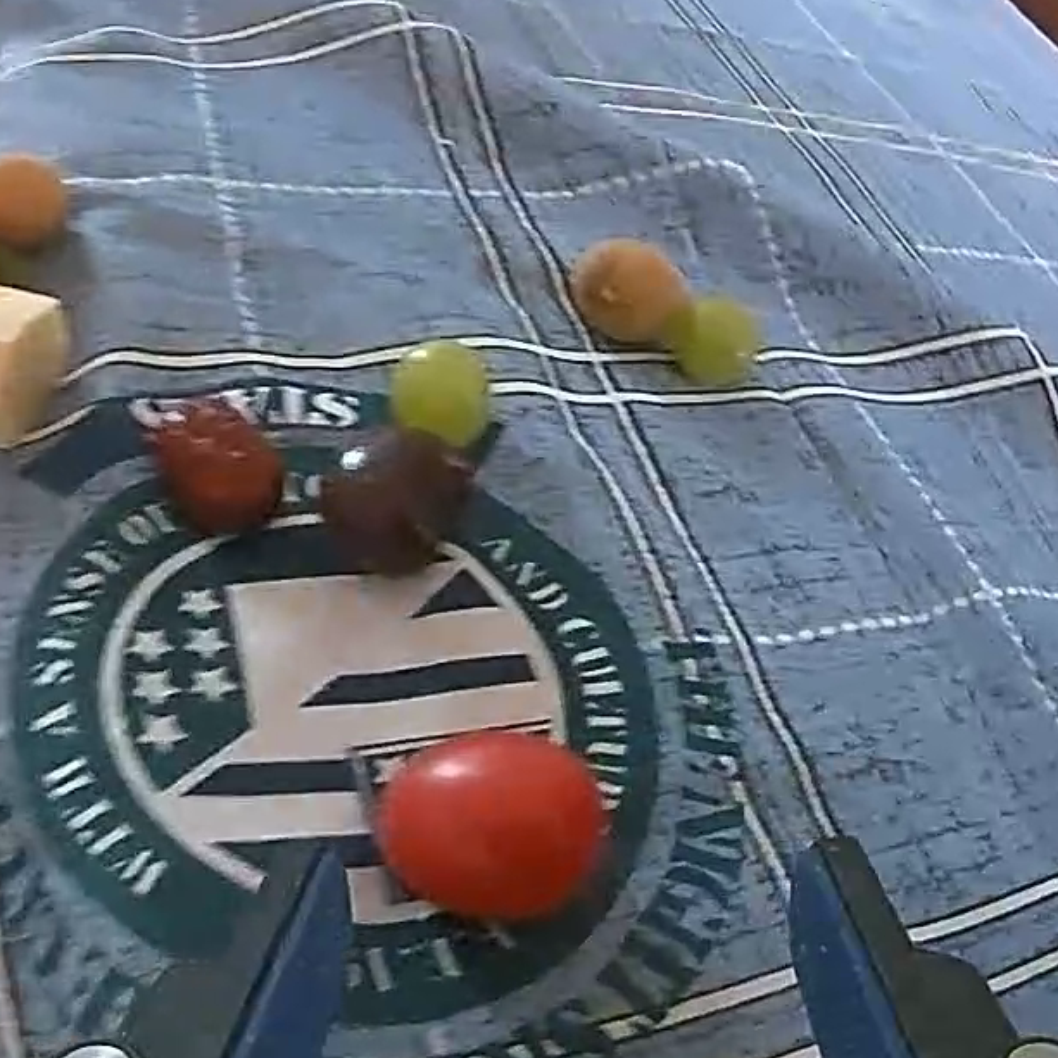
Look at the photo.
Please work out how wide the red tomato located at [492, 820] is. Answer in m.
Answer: About 0.037 metres across.
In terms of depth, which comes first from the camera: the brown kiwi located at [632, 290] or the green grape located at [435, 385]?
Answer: Closer: the green grape
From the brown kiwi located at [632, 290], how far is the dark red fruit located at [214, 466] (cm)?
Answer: Around 11.7 centimetres, point to point.
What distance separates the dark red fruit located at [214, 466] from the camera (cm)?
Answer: It's 19.6 centimetres away.
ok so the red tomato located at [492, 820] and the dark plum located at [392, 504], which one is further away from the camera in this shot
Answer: That would be the dark plum.
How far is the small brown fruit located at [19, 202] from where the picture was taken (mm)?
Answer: I'd estimate 221 millimetres.
